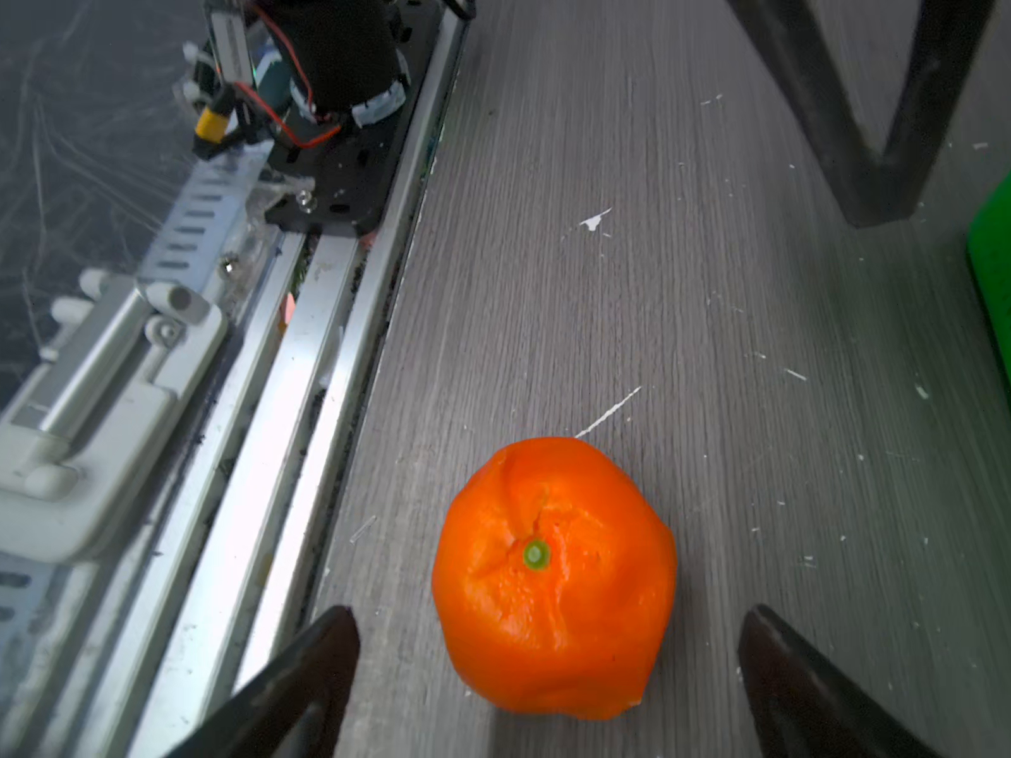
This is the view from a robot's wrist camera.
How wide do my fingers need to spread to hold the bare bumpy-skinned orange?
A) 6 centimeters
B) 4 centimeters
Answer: A
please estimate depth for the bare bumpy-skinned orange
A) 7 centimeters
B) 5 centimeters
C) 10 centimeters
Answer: C
